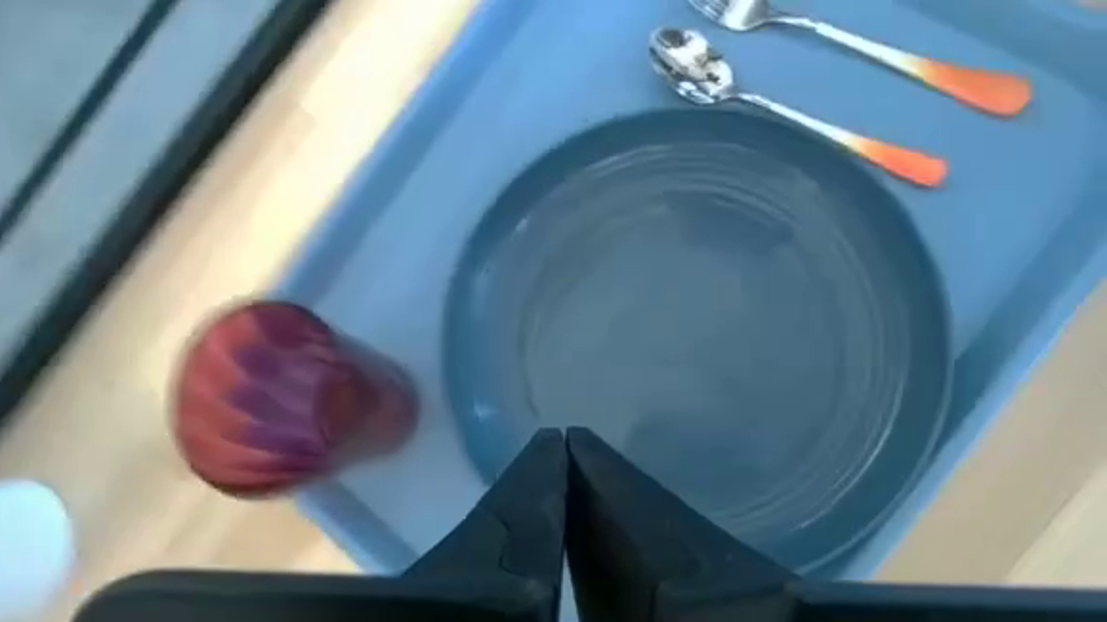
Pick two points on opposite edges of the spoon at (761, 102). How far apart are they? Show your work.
True span ≈ 16.1 cm
Endpoints: (651, 44), (918, 184)
Span in pixels = √((918 - 651)² + (184 - 44)²) = 301 px
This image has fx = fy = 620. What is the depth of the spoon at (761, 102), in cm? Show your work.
Distance from the camera = focal length · true span / span in pixels = 620 · 16.1 / 301 = 33.2 cm
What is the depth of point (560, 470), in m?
0.086
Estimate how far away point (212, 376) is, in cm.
25.8
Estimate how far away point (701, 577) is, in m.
0.058
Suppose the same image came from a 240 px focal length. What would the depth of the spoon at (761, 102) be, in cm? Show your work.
Distance from the camera = focal length · true span / span in pixels = 240 · 16.1 / 301 = 12.8 cm
